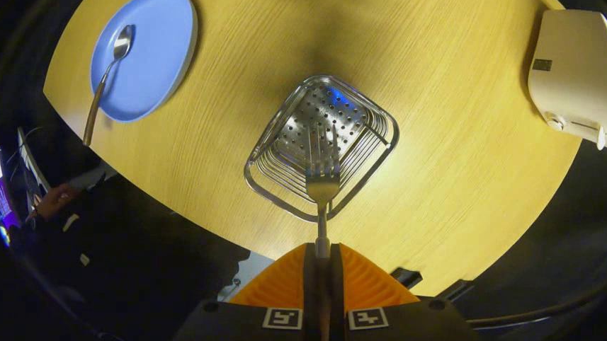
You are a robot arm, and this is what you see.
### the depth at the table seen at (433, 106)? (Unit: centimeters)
roughly 21.6 centimeters

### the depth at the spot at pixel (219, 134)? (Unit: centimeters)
roughly 25.9 centimeters

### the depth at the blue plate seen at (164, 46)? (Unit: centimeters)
roughly 21.5 centimeters

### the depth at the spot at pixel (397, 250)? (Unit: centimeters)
roughly 29.1 centimeters

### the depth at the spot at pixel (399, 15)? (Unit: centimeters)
roughly 18.3 centimeters

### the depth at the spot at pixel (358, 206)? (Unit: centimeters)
roughly 27.1 centimeters

